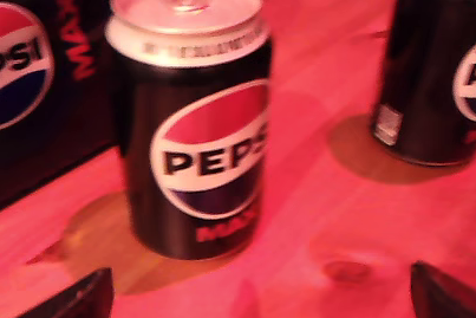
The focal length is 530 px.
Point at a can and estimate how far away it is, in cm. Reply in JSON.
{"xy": [188, 34], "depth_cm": 17.8}
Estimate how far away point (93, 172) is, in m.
0.296
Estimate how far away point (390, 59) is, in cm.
28.5
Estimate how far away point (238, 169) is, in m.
0.213
